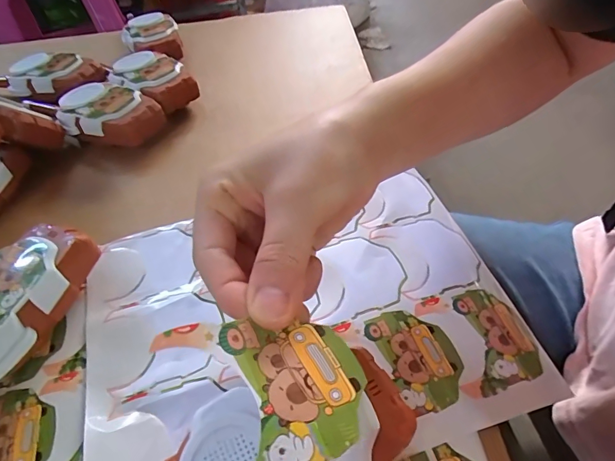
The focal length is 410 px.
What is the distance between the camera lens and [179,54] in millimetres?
463

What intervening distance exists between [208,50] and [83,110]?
195mm

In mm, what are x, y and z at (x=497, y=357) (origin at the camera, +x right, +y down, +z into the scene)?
(107, 72, 240)

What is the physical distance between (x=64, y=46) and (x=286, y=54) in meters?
0.345

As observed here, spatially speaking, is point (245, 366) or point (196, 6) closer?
point (245, 366)

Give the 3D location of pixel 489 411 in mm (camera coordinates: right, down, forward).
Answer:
(92, 93, 217)

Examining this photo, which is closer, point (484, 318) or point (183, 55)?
point (484, 318)

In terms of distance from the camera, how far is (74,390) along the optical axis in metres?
0.220

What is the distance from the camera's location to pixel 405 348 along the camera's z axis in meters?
0.234

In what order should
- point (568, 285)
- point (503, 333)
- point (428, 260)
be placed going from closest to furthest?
point (503, 333) < point (428, 260) < point (568, 285)

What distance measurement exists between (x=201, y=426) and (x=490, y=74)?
25.9cm

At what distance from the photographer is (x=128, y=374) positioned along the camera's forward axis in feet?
0.741

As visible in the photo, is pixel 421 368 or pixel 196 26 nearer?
pixel 421 368

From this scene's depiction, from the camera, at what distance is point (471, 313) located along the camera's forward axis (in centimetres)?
25.6

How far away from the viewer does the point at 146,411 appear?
212 mm

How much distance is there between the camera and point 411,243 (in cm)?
28.8

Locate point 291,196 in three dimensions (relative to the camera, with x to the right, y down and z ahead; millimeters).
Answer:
(-7, -14, 170)

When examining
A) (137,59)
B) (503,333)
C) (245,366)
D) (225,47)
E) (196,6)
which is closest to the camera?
(245,366)

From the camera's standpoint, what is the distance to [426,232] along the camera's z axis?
0.297 metres

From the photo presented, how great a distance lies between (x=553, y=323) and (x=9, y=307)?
1.256 ft

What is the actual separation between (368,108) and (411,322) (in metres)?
0.125

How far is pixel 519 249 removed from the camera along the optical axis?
14.04 inches

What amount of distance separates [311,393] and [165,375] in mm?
122
